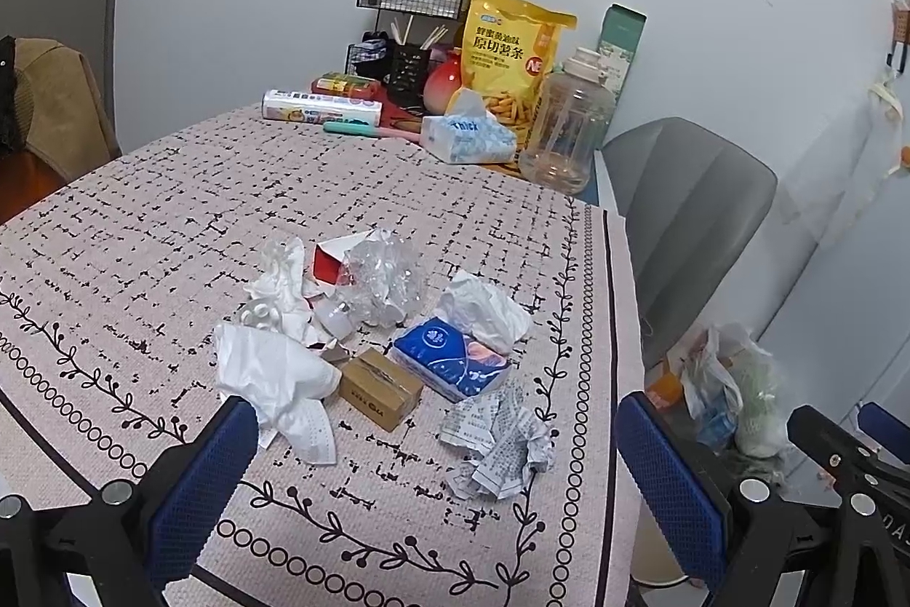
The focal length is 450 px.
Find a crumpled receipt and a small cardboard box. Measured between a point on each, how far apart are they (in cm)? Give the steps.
Crumpled receipt: at (497, 448), depth ≈ 22.3 cm
Small cardboard box: at (381, 390), depth ≈ 26.9 cm
Difference across the image ≈ 6.9 cm
Depth difference = 26.9 - 22.3 = 4.6 cm
Total distance = sqrt(difference across the image^2 + depth difference^2) = sqrt(6.9^2 + 4.6^2) = 8.3 cm
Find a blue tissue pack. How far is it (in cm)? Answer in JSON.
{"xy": [454, 357], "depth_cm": 31.0}
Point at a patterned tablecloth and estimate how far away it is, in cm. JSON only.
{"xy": [145, 244], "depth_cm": 36.2}
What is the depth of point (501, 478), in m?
0.221
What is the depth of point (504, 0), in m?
0.710
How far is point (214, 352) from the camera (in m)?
0.290
